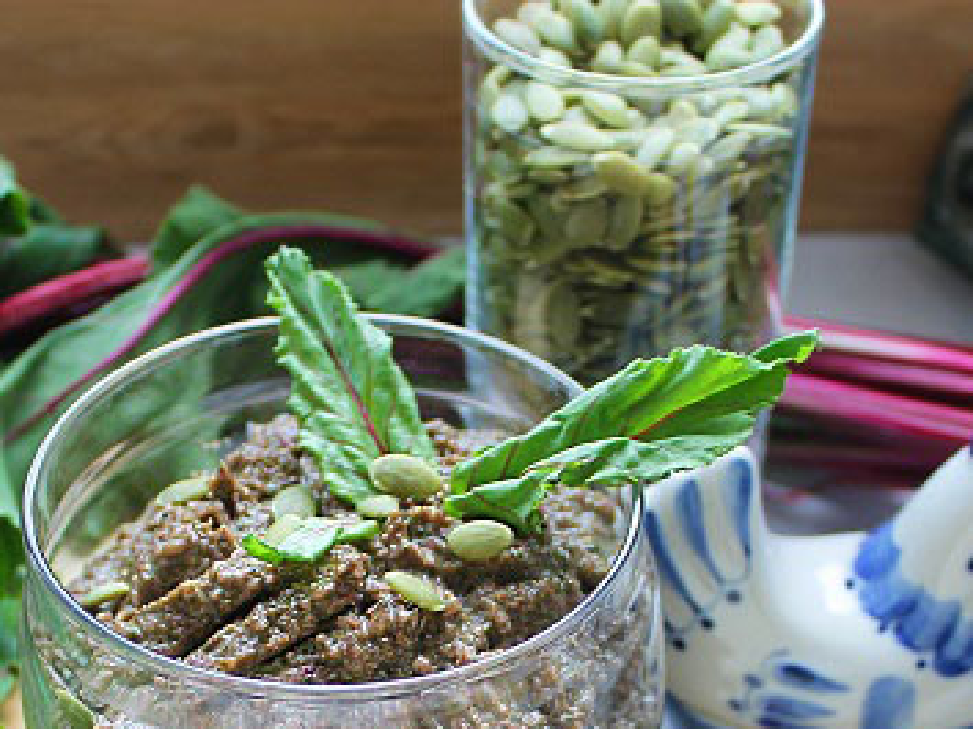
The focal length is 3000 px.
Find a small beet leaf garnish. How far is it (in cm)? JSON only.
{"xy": [628, 430], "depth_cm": 47.3}
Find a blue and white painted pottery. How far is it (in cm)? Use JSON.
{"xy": [856, 623], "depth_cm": 53.7}
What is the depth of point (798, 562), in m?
0.546
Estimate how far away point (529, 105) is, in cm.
55.7
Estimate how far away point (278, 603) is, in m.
0.472
